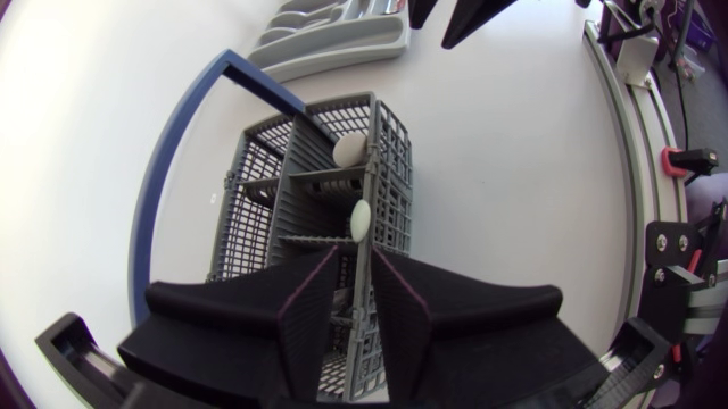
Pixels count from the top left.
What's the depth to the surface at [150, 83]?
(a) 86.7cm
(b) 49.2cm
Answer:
b
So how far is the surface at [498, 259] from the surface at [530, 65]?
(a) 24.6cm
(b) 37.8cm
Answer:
a
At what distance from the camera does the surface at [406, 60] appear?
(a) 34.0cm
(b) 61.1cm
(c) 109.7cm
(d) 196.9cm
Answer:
a
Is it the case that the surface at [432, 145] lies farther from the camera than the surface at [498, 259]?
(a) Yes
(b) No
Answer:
a
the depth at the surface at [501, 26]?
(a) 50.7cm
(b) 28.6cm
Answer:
b
